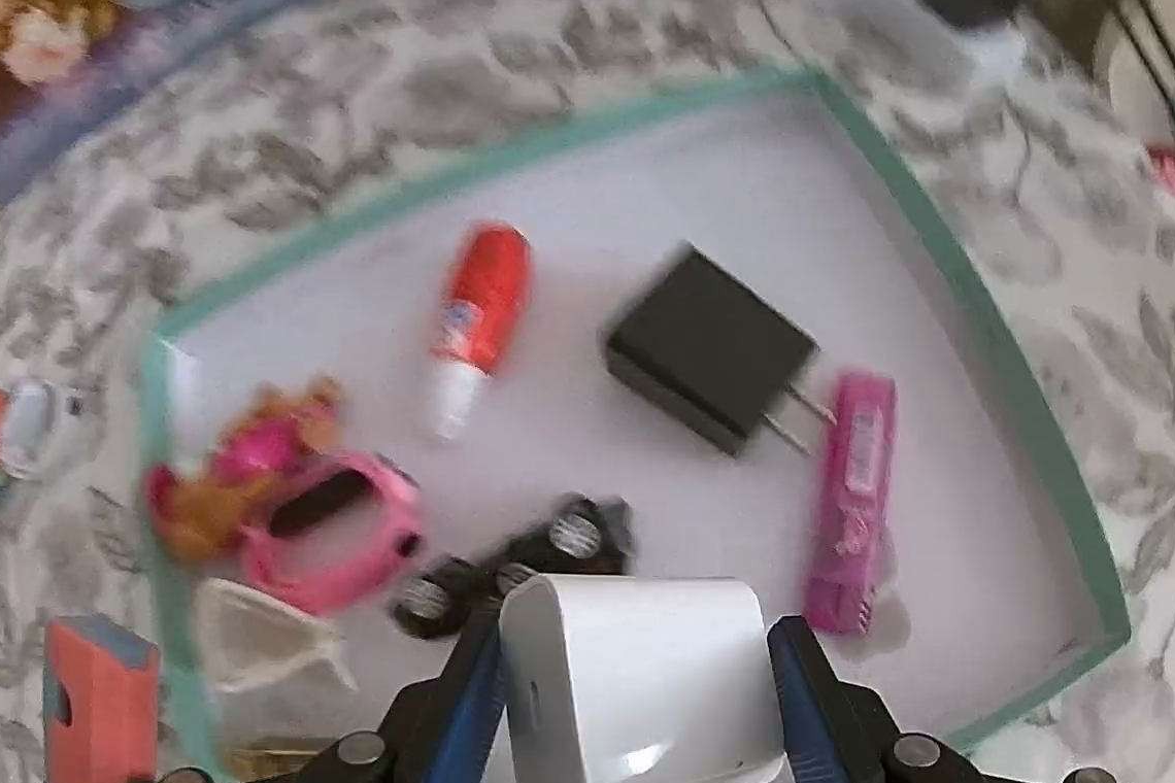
Question: From where this photo was taken, how far away is the black plug adapter?
Answer: 173 mm

Question: How wide is the red-capped bottle, so I know how far to open the claw?
Answer: 25 mm

Question: How much is the distance from the red-capped bottle at (479, 322) to the white charger block at (644, 693)?
Answer: 135 mm

Question: The black plug adapter at (711, 364) and the pink case at (857, 498): distance?
Answer: 57 mm

Question: Seen from the camera, which is farther off, the pink watch or the white charger block?
Answer: the pink watch

